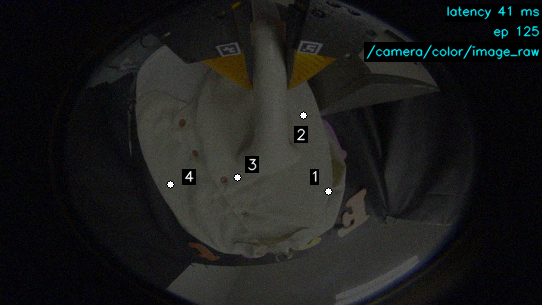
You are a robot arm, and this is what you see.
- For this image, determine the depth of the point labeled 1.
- 10.9 in
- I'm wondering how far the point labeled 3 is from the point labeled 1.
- 8.0 in
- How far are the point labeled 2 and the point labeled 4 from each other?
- 13.3 in
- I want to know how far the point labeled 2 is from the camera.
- 9.5 in
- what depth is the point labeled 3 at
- 10.3 in
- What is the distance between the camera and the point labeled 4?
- 10.1 in
